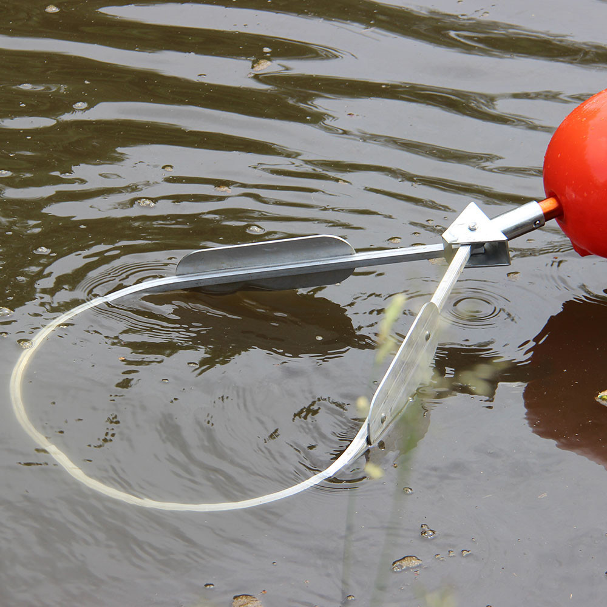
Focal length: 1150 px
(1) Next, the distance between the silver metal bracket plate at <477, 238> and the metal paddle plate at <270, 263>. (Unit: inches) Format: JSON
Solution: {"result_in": 8.4}
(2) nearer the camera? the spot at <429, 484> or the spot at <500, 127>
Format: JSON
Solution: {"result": "spot at <429, 484>"}
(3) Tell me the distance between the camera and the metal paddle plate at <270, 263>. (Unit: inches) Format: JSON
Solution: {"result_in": 46.8}
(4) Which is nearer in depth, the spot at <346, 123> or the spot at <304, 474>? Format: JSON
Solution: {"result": "spot at <304, 474>"}
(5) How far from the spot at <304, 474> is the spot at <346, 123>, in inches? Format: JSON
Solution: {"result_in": 23.2}
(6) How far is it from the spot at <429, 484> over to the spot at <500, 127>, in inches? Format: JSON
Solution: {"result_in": 23.8}
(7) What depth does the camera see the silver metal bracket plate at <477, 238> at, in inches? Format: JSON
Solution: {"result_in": 45.3}
